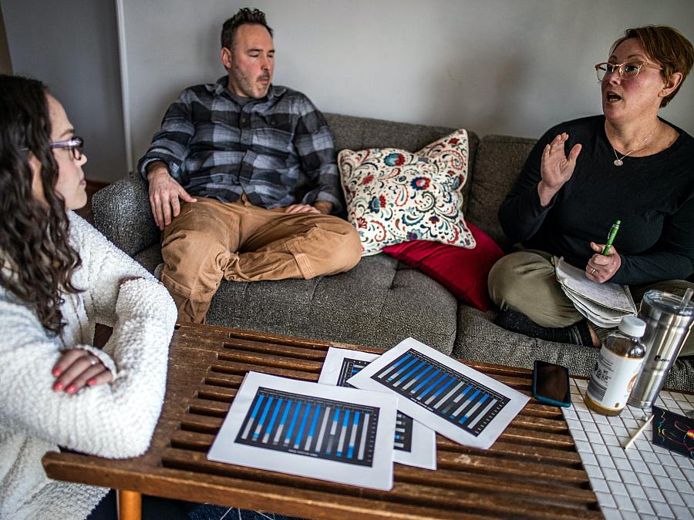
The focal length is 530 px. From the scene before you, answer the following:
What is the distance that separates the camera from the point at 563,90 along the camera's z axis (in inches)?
92.0

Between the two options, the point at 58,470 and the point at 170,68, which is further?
the point at 170,68

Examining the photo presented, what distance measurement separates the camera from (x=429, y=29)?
2352mm

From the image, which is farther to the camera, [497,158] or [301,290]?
[497,158]

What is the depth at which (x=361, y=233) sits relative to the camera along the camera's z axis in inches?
79.3

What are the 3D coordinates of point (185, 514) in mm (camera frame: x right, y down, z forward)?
(-313, 493, 1026)

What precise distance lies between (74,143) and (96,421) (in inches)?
20.2

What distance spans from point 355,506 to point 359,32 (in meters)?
2.14

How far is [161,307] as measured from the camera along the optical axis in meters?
1.10

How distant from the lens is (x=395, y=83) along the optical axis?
8.07 feet

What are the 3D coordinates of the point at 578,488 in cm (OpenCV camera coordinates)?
(39, 38, 89)

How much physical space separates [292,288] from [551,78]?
4.96 ft

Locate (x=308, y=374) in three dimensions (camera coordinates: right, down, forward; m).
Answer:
(-0.08, 0.23, 1.09)

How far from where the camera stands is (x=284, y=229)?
2.02 m

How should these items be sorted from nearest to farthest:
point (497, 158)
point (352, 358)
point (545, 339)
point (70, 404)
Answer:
point (70, 404)
point (352, 358)
point (545, 339)
point (497, 158)

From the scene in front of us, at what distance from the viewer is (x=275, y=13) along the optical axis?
96.3 inches

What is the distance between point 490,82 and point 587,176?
796 millimetres

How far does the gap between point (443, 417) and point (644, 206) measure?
1.19m

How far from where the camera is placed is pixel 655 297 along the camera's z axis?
1.11 meters

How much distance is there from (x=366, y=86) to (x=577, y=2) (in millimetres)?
945

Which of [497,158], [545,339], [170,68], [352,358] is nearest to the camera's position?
[352,358]

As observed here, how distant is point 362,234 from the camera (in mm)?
2014

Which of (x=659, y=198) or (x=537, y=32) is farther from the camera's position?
(x=537, y=32)
